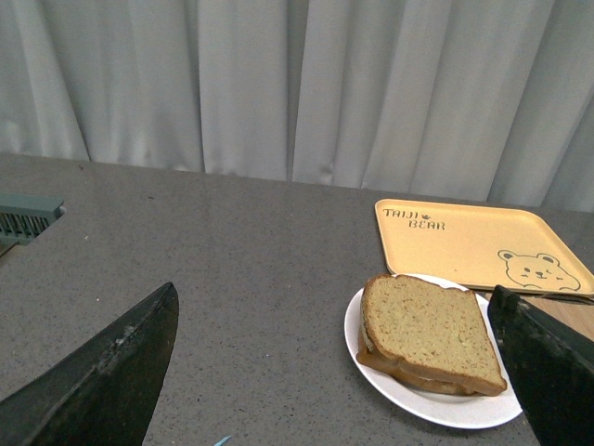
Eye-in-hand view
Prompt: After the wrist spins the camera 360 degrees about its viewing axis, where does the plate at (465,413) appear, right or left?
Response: right

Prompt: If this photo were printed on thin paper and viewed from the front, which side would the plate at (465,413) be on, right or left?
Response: right

